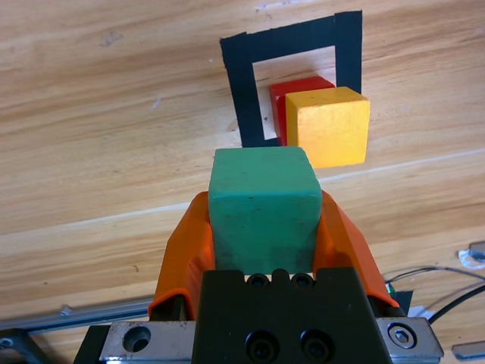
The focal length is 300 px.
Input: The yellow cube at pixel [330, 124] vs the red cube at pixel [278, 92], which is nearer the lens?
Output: the yellow cube
